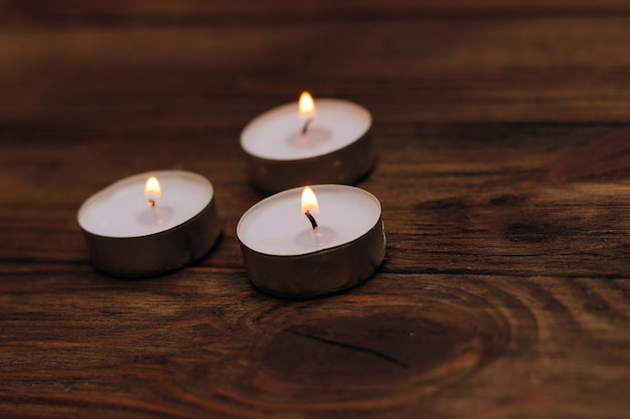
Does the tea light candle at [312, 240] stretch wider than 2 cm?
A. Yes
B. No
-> A. Yes
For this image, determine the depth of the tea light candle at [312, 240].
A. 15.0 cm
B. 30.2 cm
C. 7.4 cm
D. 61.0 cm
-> B. 30.2 cm
